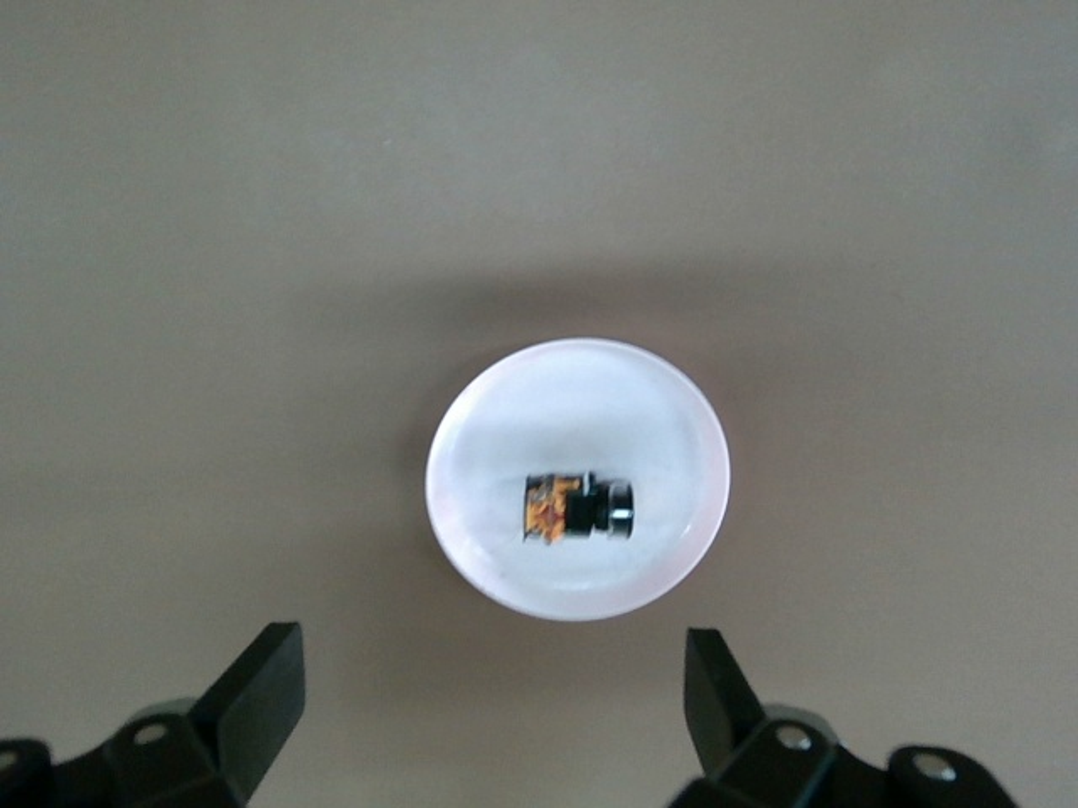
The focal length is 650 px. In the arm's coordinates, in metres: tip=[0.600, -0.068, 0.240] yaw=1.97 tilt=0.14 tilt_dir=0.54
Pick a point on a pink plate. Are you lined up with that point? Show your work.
Pink plate: pixel (674, 419)
Going straight down, the gripper lands at: (513, 403)
Error right in the picture ≈ 0.099 m
Error up in the picture ≈ -0.012 m
Picture right, in the arm's axes = (cos(yaw), sin(yaw)) = (cos(1.97), sin(1.97)) = (-0.389, 0.921)
Picture up, in the arm's axes = (-sin(yaw), cos(yaw)) = (-0.921, -0.389)
Move = error right × picture right + error up × picture up = 0.099 × (-0.389, 0.921) + (-0.012) × (-0.921, -0.389) = (-0.027, 0.096) m
Target = tip + move = (0.600, -0.068) + (-0.027, 0.096) = (0.573, 0.028) m
Length of the move = √((-0.027)² + 0.096²) = 0.100 m
Lined up (within 0.02 m)? 0.100 ≥ 0.02, so no
